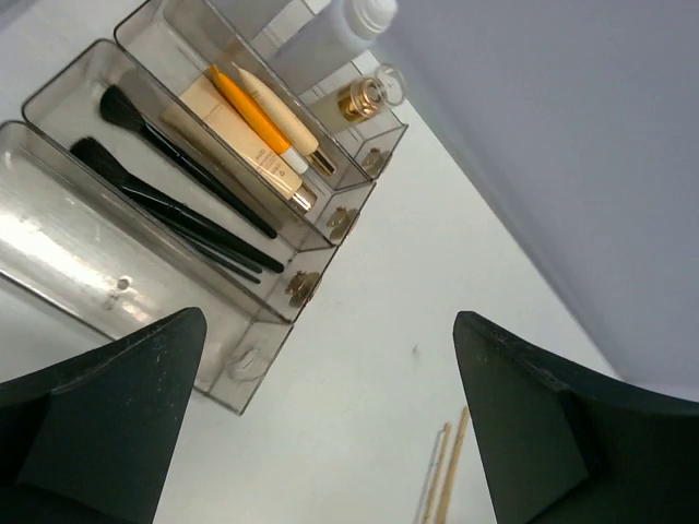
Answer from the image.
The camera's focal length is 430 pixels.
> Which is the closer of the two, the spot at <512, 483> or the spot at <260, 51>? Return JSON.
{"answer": "spot at <512, 483>"}
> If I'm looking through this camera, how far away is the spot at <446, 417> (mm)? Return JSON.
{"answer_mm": 549}
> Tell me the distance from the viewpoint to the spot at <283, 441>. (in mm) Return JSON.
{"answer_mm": 402}
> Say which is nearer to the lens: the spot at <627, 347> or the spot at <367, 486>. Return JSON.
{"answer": "spot at <367, 486>"}
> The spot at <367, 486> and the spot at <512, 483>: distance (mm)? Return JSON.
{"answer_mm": 409}
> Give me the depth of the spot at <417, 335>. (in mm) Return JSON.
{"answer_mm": 522}
